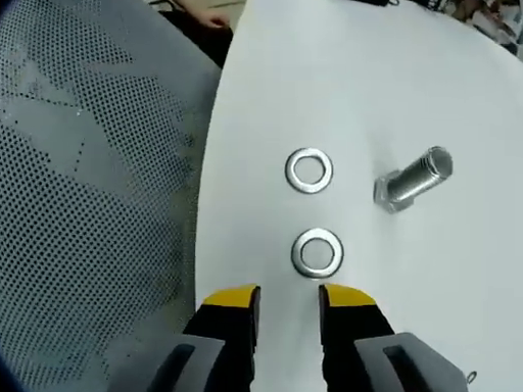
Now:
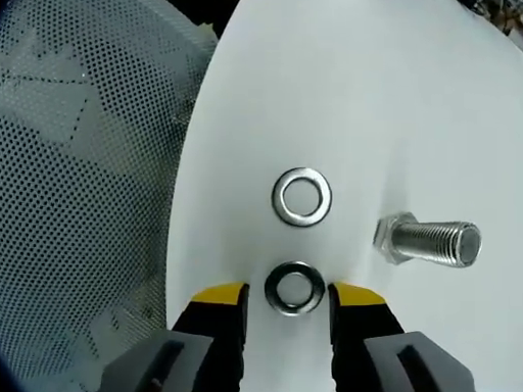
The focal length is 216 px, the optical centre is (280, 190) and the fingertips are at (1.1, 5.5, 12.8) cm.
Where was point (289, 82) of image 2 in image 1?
[285, 86]
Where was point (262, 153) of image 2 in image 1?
[272, 140]
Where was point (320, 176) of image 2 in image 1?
[321, 152]
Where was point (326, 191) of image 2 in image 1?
[327, 163]
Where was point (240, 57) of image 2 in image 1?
[244, 73]
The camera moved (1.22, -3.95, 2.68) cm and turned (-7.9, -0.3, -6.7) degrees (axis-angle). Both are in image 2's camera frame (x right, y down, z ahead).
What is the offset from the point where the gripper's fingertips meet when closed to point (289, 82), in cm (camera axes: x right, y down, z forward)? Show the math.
In image 1: (285, 86)
Lens distortion: small
With the camera's turn undone = (285, 86) rotated by (7.9, 0.3, 6.7) degrees = (302, 48)
Shift in y = 48 - 82 = -34 px
Pixels from centre = 48 - 190 = -142 px
Depth = (focal length * move down - pixels from centre * move ahead) / shift = (216 * (-3.95) - (-142) * 2.68) / (-34) = (-853.2 - (-380.56)) / (-34) = -472.64 / (-34) = 13.9 cm
Right of the camera ≈ 0.6 cm
Down from the camera ≈ -7.6 cm
From the fingertips = (right, down, depth) - fingertips = (0.6, -7.6, 13.9) - (1.1, 5.5, 12.8) = (-0.5, -13.1, 1.1) cm
Between the fingers? no
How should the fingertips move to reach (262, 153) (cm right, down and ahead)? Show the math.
In image 1: (272, 140)
Lens distortion: small
With the camera's turn undone = (272, 140) rotated by (7.9, 0.3, 6.7) degrees = (281, 107)
Shift in y = 107 - 153 = -46 px
Pixels from centre = 107 - 190 = -83 px
Depth = (focal length * move down - pixels from centre * move ahead) / shift = (216 * (-3.95) - (-83) * 2.68) / (-46) = (-853.2 - (-222.44)) / (-46) = -630.76 / (-46) = 13.7 cm
Right of the camera = (x - centre x) * depth / focal length = (262 - 280) * 13.7 / 216 = -1.1 cm
Down from the camera = (y - centre y) * depth / focal length = (153 - 190) * 13.7 / 216 = -2.3 cm
From the fingertips = (right, down, depth) - fingertips = (-1.1, -2.3, 13.7) - (1.1, 5.5, 12.8) = (-2.2, -7.8, 0.9) cm
Between the fingers? no
